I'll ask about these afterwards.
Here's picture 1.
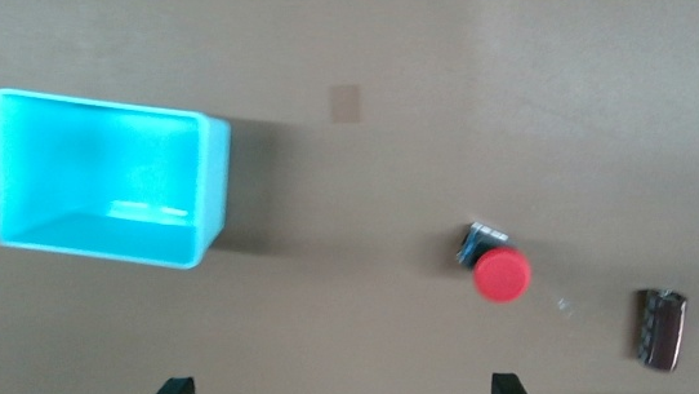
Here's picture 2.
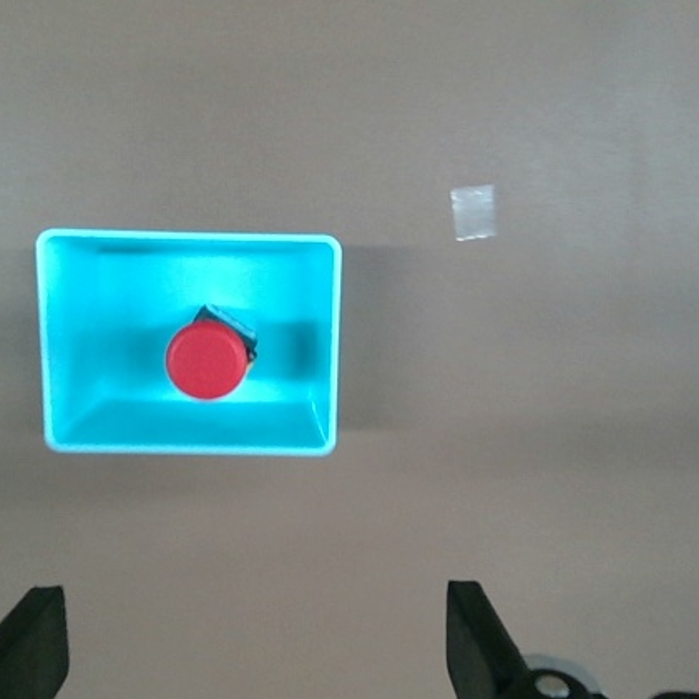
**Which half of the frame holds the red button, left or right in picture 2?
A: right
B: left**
B

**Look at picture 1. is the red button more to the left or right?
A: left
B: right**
B

